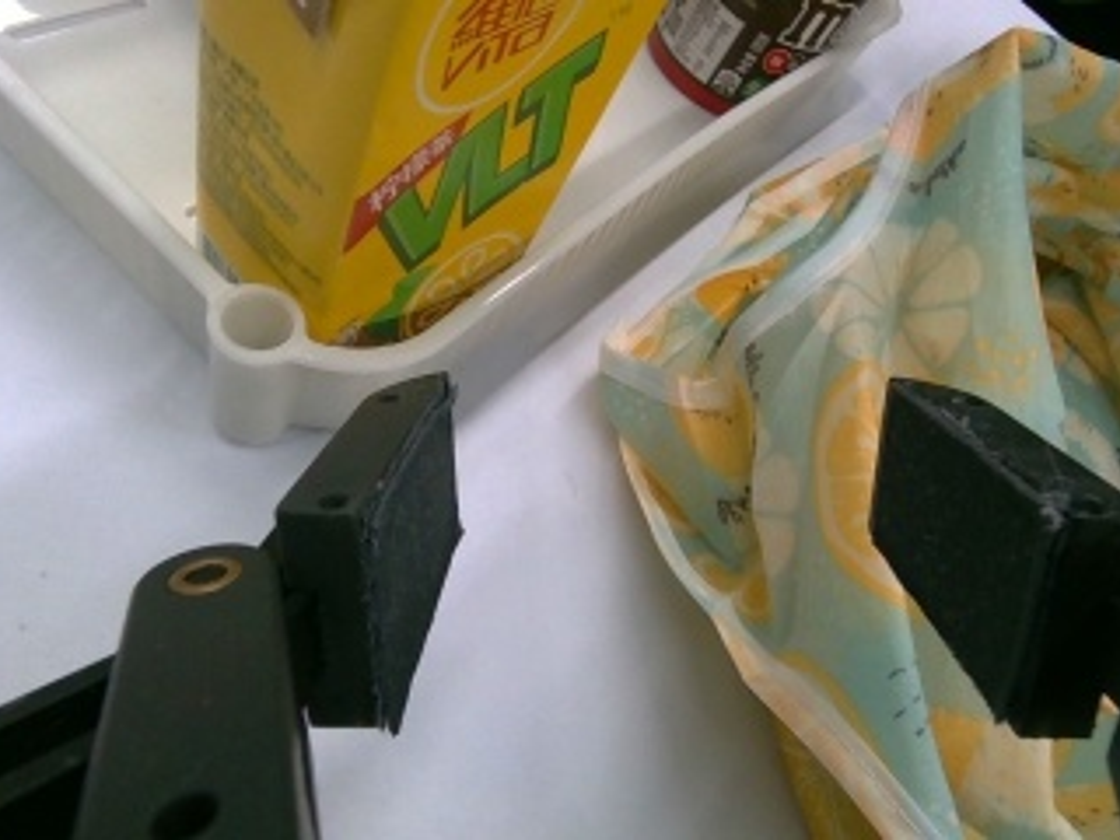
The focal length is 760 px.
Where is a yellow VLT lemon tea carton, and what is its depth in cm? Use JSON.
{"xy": [397, 113], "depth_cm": 10.6}
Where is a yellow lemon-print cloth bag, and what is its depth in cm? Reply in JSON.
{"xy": [876, 260], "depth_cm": 16.4}
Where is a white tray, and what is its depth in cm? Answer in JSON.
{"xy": [68, 71], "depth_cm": 18.6}
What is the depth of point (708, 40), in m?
0.270
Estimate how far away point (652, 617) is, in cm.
18.5
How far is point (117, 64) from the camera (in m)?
0.193
